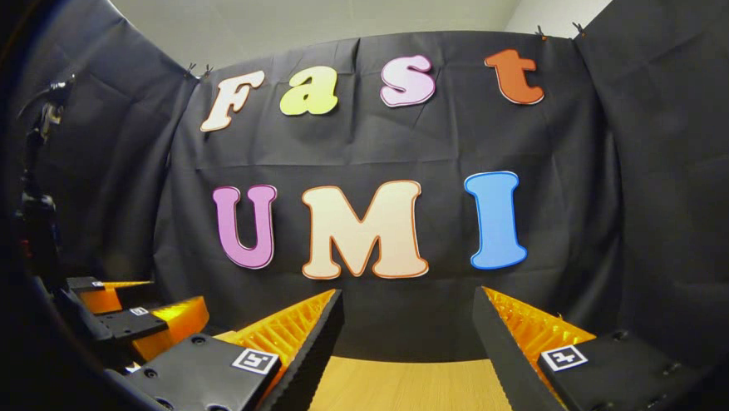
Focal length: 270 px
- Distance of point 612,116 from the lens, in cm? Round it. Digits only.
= 62
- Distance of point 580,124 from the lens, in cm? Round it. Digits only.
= 69
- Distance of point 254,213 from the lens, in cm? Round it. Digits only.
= 89
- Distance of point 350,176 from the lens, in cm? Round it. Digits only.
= 86
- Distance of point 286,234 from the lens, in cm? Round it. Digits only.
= 86
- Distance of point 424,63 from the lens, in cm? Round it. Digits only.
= 91
